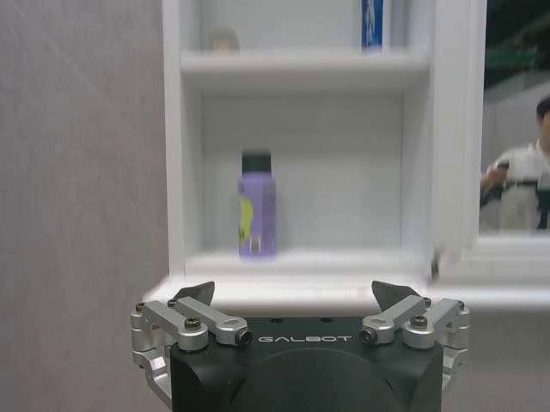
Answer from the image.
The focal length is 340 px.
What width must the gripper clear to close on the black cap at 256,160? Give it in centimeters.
3.2 cm wide.
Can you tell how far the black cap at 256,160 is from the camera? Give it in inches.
15.3 in from the camera.
